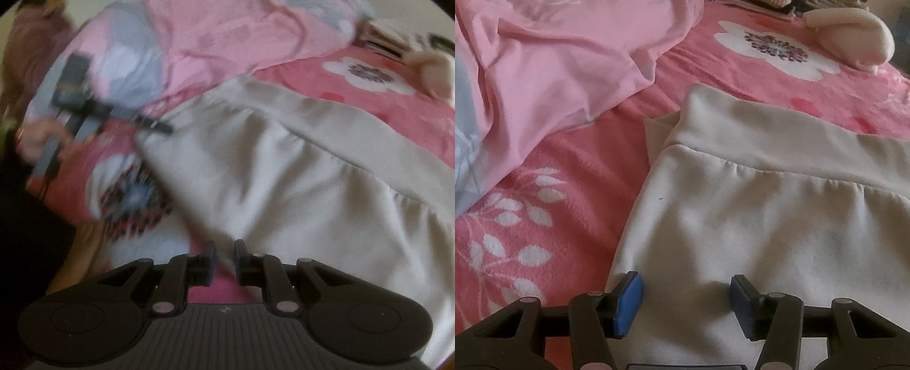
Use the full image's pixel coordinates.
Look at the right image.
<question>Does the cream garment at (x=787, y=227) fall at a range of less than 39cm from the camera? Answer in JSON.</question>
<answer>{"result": true}</answer>
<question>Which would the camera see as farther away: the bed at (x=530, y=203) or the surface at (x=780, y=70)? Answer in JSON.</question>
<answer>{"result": "surface at (x=780, y=70)"}</answer>
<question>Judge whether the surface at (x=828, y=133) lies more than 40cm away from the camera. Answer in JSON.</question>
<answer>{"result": false}</answer>
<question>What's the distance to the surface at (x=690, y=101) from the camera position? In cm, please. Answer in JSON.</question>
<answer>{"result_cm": 25.3}</answer>
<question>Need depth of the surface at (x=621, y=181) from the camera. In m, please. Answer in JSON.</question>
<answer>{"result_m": 0.214}</answer>
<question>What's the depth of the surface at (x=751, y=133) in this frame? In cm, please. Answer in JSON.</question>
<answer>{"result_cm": 24.2}</answer>
